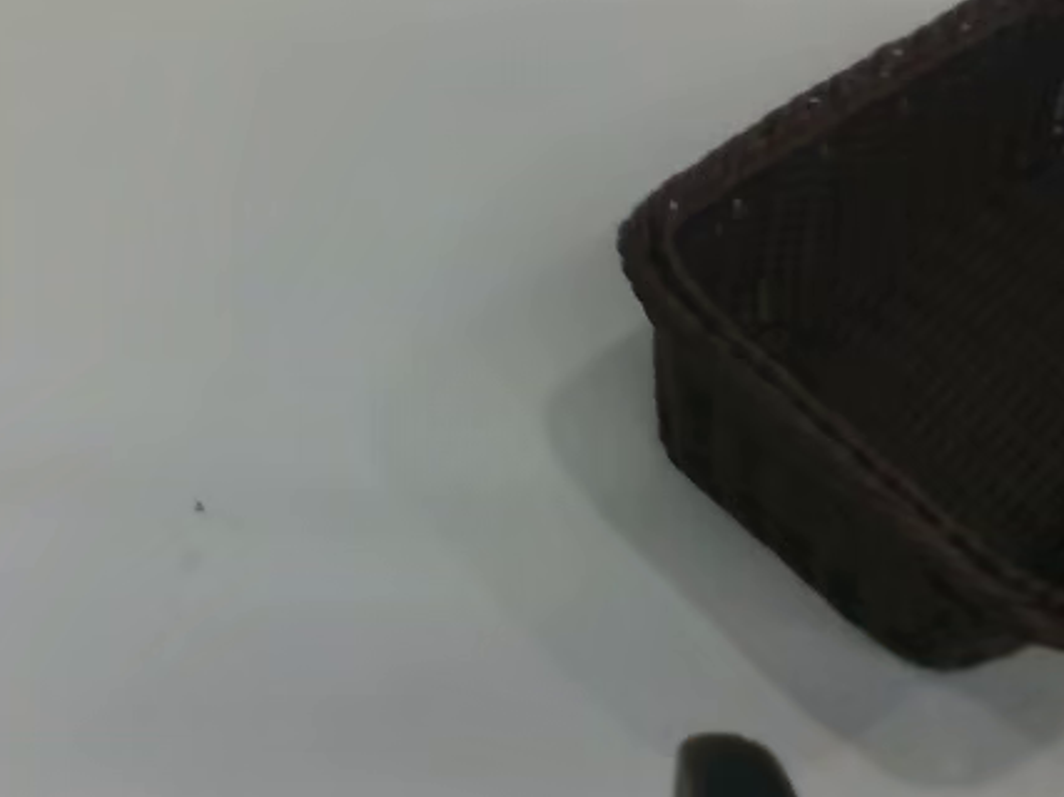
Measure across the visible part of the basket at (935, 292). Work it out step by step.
Physical span ≈ 21.3 cm
Edges: (923, 28), (923, 663)
Span in pixels = 663 - 28 = 635 px
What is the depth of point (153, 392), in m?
0.547
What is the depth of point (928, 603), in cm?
44.9
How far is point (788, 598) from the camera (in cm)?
51.1
